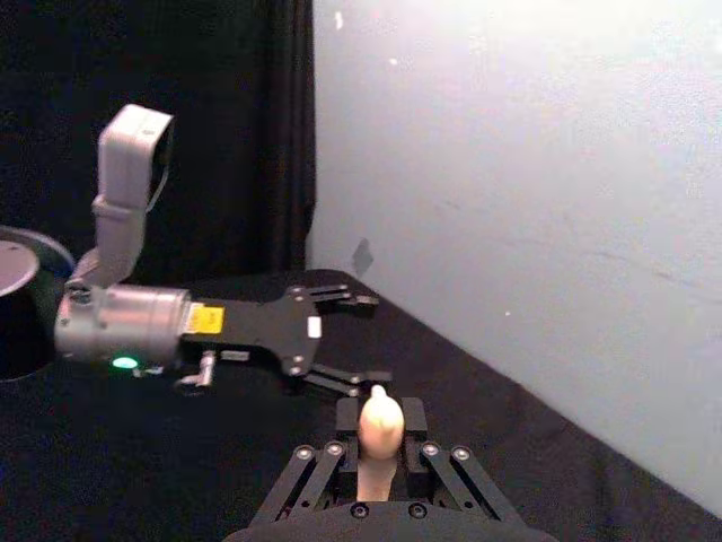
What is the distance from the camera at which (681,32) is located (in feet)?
1.144

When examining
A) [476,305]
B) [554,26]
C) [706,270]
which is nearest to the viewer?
[706,270]

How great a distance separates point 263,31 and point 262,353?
2.474ft

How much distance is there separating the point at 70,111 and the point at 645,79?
825 millimetres

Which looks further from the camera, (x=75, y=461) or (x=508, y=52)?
(x=508, y=52)

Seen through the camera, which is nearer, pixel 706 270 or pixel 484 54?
pixel 706 270

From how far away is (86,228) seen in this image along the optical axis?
2.645 ft

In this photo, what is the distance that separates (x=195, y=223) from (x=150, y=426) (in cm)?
56.0

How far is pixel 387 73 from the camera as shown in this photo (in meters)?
0.681

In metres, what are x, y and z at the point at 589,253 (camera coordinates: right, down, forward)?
(0.228, -0.018, 0.436)

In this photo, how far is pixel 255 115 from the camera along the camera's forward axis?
2.917 feet

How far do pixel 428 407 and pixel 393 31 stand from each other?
53.7cm

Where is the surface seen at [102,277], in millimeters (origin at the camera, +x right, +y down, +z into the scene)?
(-156, 4, 269)

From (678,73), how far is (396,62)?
1.298ft

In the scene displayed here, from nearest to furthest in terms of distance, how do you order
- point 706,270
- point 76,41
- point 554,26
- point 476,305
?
point 706,270 → point 554,26 → point 476,305 → point 76,41

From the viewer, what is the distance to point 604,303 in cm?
42.9

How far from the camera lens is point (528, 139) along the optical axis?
1.578ft

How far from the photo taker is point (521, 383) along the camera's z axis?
0.524 meters

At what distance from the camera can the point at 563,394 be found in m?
0.478

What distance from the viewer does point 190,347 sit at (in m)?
0.306

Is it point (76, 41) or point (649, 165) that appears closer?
point (649, 165)

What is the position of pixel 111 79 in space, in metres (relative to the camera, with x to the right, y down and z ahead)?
(-0.425, -0.329, 0.756)

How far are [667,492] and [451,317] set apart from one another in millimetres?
305
